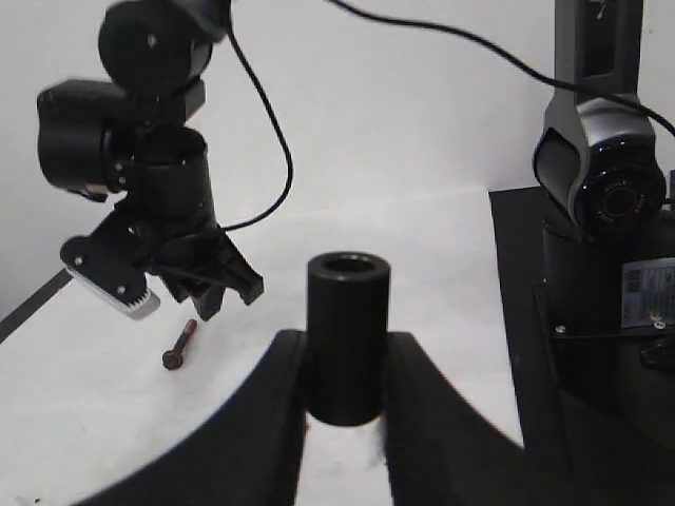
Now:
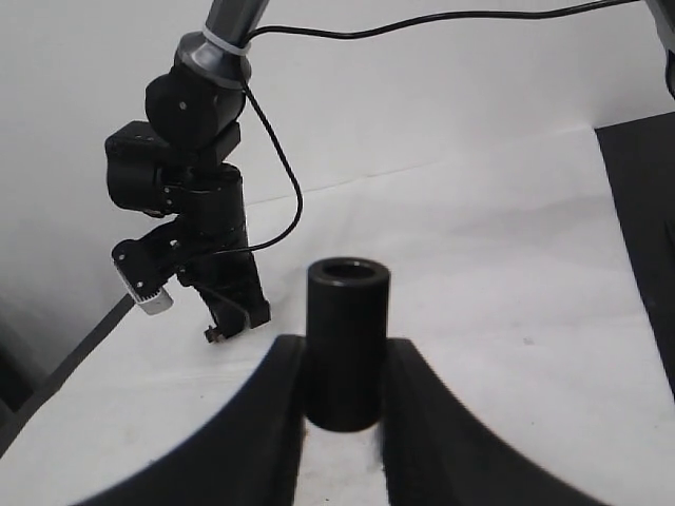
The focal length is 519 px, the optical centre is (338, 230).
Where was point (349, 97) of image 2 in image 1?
[269, 135]
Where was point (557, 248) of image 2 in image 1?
[444, 301]
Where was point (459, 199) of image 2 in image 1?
[363, 245]
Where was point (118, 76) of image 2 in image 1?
[28, 83]
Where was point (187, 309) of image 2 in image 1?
[75, 335]
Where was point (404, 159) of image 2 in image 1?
[317, 200]
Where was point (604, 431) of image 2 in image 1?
hidden
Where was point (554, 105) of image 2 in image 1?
[455, 167]
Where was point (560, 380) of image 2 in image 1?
hidden
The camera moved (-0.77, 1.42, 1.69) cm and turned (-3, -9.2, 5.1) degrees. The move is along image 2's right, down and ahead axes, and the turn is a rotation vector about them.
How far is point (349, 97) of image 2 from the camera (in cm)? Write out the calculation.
Same point in image 1: (269, 135)
Lens distortion: small
Without the rotation = (269, 135) rotated by (3, 9.2, -5.1) degrees = (343, 111)
Parallax in y = 111 − 97 = 14 px
Pixels from centre = 111 − 230 = -119 px
Depth = (focal length × move down − pixels from centre × move ahead) / parallax = (519 × 1.42 − (-119) × 1.69) / 14 = (736.98 − (-201.11)) / 14 = 938.09 / 14 = 67.0 cm
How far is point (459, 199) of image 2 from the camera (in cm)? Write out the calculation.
Same point in image 1: (363, 245)
Lens distortion: small
Without the rotation = (363, 245) rotated by (3, 9.2, -5.1) degrees = (448, 212)
Parallax in y = 212 − 199 = 13 px
Pixels from centre = 212 − 230 = -18 px
Depth = (focal length × move down − pixels from centre × move ahead) / parallax = (519 × 1.42 − (-18) × 1.69) / 13 = (736.98 − (-30.42)) / 13 = 767.4 / 13 = 59.0 cm
